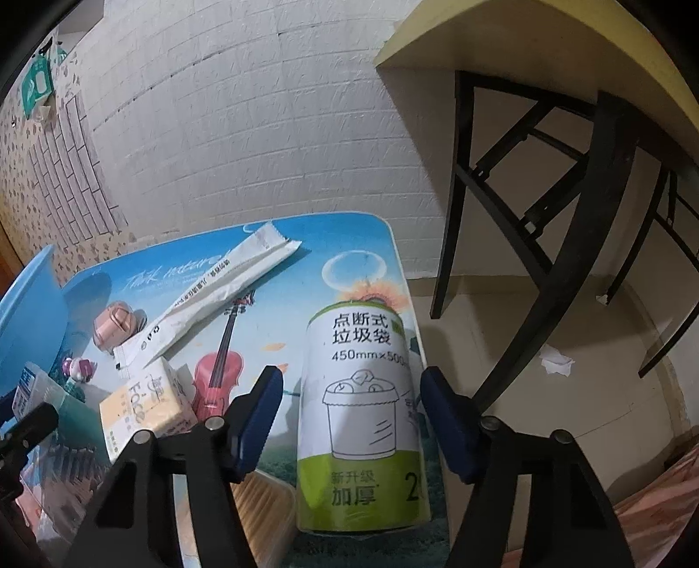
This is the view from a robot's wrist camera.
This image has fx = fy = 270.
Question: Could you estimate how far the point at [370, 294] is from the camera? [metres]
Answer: It's roughly 0.19 metres from the lens.

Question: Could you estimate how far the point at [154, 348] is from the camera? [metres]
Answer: It's roughly 0.15 metres from the lens.

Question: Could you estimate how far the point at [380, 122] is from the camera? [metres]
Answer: It's roughly 0.52 metres from the lens.

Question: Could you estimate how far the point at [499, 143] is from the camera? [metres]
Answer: It's roughly 0.36 metres from the lens.

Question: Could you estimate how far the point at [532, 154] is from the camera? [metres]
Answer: It's roughly 0.49 metres from the lens.

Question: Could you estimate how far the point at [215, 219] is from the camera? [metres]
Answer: It's roughly 0.72 metres from the lens.

